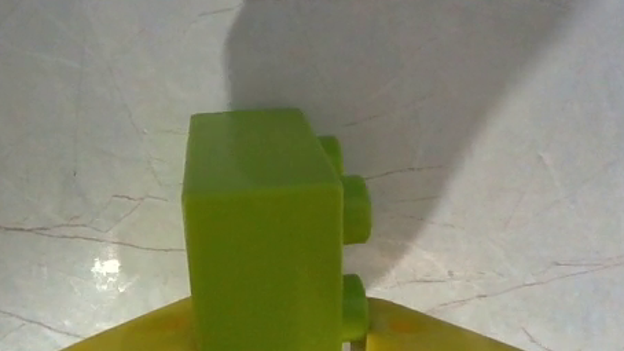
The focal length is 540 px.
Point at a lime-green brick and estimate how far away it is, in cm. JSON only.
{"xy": [263, 197], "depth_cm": 6.5}
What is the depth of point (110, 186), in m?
0.098
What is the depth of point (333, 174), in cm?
6.8
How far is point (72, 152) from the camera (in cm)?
9.5
